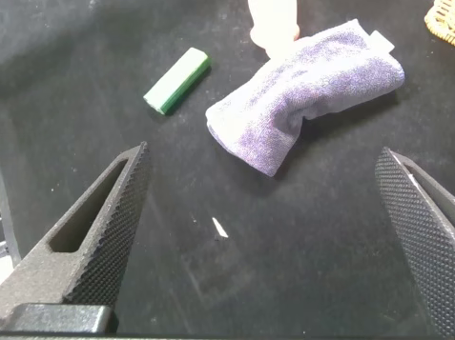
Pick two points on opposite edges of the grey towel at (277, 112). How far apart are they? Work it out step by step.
Actual size ≈ 15.7 cm
Opposite edges: (227, 149), (372, 46)
Size in pixels = √((372 − 227)² + (149 − 46)²) = 178 px
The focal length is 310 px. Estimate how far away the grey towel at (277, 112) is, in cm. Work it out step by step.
Distance = focal length × actual size ÷ size in pixels = 310 × 15.7 ÷ 178 = 27.3 cm
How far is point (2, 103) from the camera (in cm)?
42.9
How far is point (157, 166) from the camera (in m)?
0.317
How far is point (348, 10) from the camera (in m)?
0.337
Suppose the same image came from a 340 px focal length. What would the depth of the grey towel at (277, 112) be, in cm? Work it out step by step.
Distance = focal length × actual size ÷ size in pixels = 340 × 15.7 ÷ 178 = 30.0 cm
